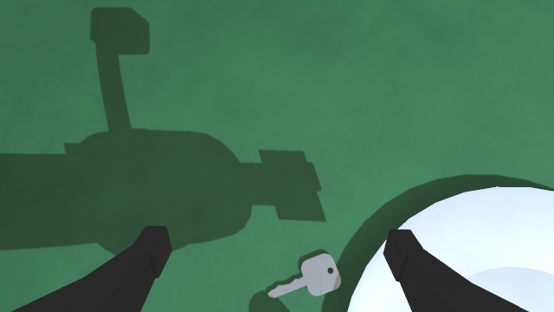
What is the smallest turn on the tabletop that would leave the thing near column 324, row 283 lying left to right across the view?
Approximately 20 deg.
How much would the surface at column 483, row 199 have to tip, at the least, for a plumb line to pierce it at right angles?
Approximately 10 deg.
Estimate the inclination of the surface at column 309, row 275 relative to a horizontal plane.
Approximately 0 deg.
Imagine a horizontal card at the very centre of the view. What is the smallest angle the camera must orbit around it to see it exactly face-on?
Approximately 15 deg.
